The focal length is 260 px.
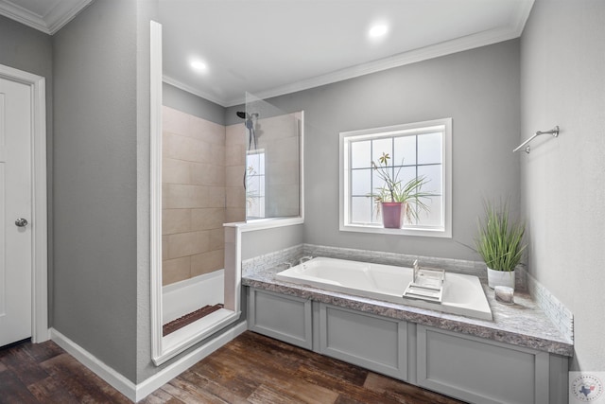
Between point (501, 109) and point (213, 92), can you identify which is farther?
point (213, 92)

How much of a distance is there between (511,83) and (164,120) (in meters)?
3.39

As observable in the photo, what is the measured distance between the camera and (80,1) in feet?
5.84

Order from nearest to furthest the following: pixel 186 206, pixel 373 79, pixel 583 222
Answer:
1. pixel 583 222
2. pixel 373 79
3. pixel 186 206

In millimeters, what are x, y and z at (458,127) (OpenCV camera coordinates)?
(1399, -668, 2311)

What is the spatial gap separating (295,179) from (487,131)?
1.88 meters

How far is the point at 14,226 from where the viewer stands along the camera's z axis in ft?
6.40

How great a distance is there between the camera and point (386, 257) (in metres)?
2.62

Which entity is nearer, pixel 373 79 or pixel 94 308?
pixel 94 308

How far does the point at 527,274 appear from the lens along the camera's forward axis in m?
1.97

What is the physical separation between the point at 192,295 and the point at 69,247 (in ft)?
4.84

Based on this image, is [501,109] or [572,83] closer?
[572,83]

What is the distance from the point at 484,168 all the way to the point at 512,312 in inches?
46.7

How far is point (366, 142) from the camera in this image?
111 inches

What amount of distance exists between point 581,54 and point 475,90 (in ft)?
3.75

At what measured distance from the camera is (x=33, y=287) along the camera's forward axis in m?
2.03

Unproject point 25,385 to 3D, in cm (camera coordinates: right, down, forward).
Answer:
(-171, 113, 159)

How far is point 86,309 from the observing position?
5.92ft

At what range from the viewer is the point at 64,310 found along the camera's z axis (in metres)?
1.98

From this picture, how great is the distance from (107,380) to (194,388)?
559 mm

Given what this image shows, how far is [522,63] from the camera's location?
2.04 m

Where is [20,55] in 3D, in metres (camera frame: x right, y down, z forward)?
(-2.10, -1.09, 1.92)

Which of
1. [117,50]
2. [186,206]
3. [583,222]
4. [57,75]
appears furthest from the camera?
[186,206]
